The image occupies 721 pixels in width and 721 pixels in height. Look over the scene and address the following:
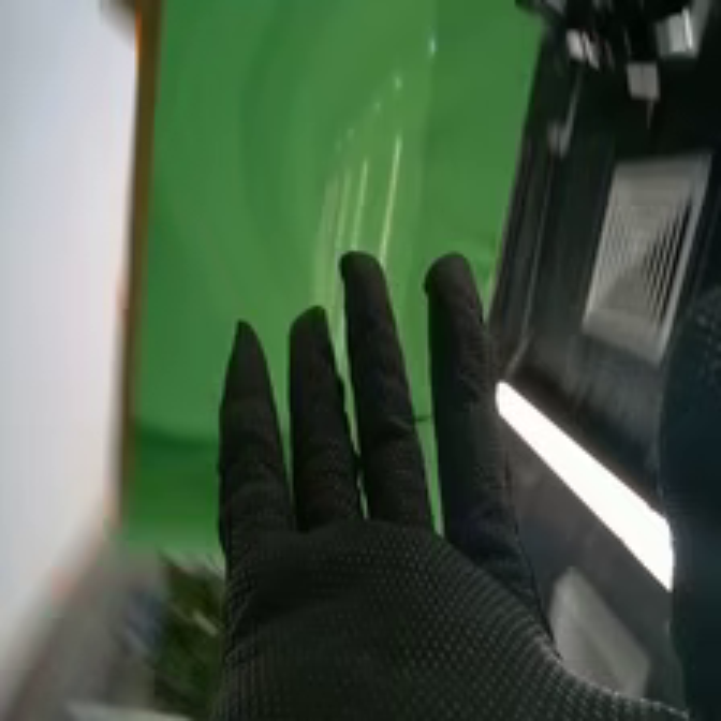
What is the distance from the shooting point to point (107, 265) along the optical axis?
13.94 inches

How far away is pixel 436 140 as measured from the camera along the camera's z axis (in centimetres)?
137.1

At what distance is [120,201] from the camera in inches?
14.33

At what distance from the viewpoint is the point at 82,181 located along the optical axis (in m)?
0.31

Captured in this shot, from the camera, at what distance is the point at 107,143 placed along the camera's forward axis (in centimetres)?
33.6

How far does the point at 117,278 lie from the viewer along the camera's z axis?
37.3cm

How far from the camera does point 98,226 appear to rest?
13.16 inches

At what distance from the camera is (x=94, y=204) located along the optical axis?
326mm

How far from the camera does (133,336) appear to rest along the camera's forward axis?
1.368 feet
